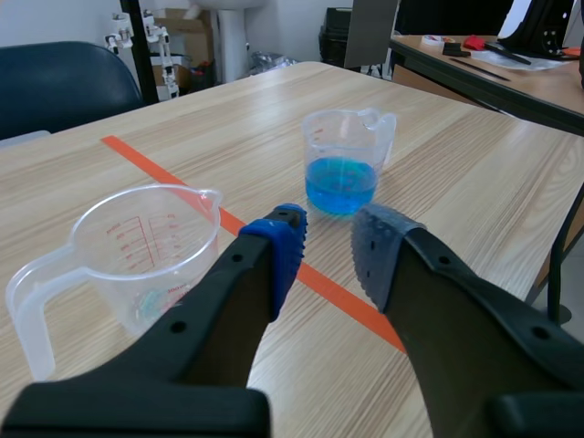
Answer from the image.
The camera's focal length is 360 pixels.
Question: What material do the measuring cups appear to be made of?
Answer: Clear plastic

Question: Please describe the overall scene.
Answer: A two-fingered gripper with blue and grey fingertips reaches over a light wood-grain table. Two transparent measuring cups stand on the table, one of them containing blue liquid, and a strip of red-orange tape runs diagonally across the surface. A dark chair and another desk with various items are visible in the background.

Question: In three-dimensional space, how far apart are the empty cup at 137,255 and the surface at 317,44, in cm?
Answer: 264.7 cm

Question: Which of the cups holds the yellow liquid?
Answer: None; the liquid is blue.

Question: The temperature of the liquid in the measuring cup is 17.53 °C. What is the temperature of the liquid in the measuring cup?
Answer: The temperature of the liquid is 17.53 °C.

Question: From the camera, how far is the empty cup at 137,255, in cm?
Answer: 27.3 cm

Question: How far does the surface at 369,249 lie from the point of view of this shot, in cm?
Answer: 13.7 cm

